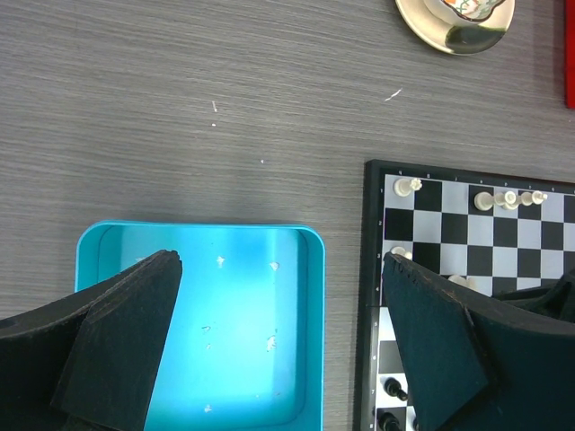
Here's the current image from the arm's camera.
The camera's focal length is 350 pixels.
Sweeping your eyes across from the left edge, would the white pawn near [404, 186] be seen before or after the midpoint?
After
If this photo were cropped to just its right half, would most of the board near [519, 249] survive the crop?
Yes
